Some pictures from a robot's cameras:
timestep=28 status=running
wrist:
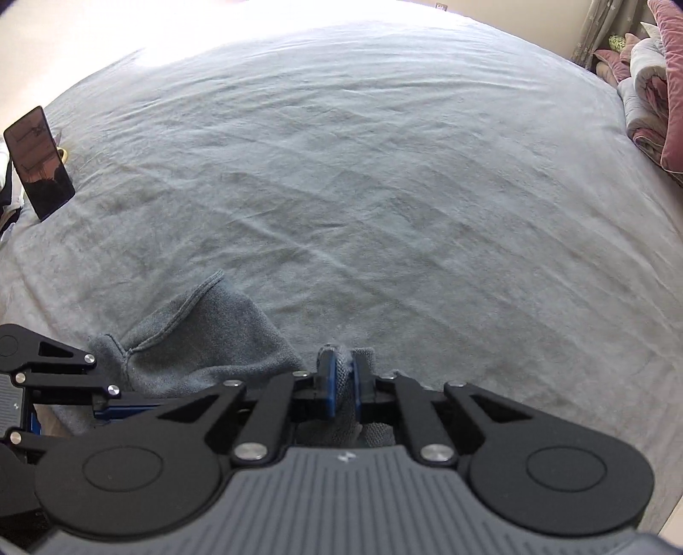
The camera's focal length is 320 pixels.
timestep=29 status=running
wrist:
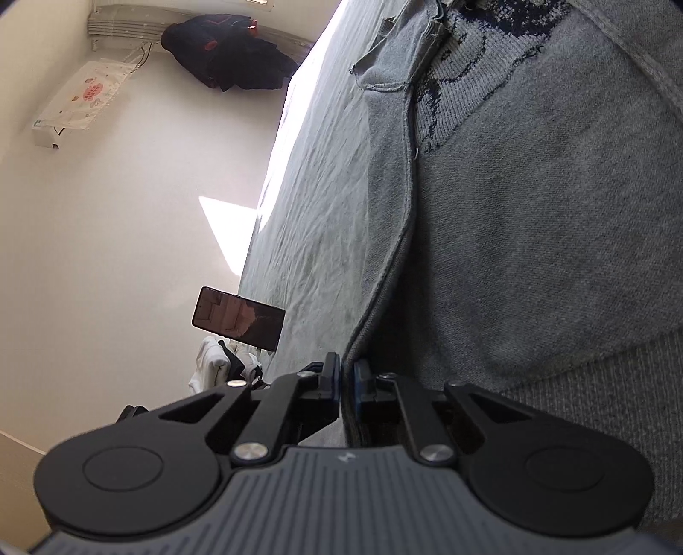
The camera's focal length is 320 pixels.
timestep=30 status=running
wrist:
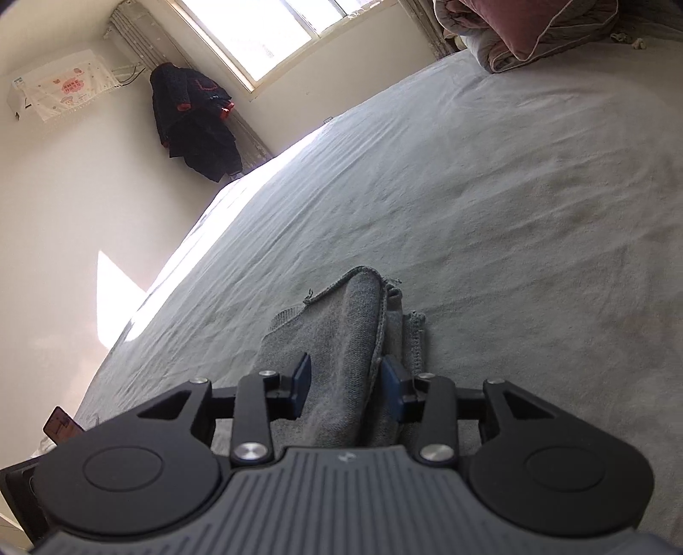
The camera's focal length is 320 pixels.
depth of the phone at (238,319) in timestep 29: 527 millimetres.
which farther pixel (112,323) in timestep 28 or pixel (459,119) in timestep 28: Pixel (459,119) in timestep 28.
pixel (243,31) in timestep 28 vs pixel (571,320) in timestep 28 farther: Pixel (243,31) in timestep 28.
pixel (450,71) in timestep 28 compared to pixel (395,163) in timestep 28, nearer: Pixel (395,163) in timestep 28.
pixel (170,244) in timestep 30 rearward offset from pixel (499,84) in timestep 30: 1480 millimetres.
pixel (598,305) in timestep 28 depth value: 260 millimetres.
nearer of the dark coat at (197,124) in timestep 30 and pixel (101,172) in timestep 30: Pixel (101,172) in timestep 30.
